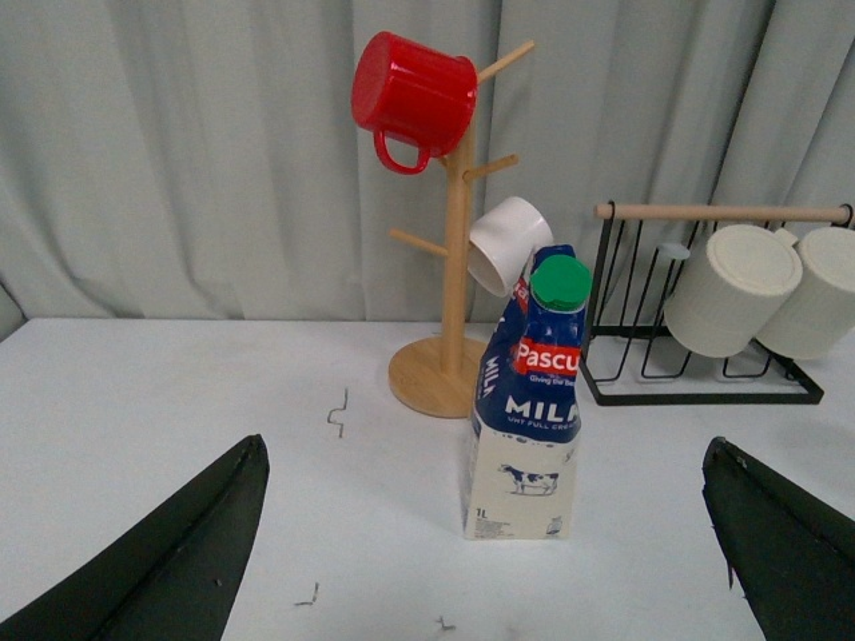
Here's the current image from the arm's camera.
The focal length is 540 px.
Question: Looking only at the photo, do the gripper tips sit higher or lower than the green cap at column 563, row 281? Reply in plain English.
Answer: In the photo, the gripper tips appear lower than the green cap at column 563, row 281.

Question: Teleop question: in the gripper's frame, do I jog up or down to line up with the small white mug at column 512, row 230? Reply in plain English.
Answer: You'd move down.

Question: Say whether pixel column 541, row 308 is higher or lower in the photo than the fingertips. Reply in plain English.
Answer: In the photo, pixel column 541, row 308 appears higher than the fingertips.

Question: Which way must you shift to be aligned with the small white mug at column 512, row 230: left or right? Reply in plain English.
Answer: Right!

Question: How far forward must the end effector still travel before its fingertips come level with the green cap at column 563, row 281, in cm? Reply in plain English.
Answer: The green cap at column 563, row 281: 18.3 cm.

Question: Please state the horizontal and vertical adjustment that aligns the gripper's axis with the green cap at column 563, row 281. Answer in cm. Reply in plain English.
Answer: Go 6.4 cm right and 5.1 cm down.

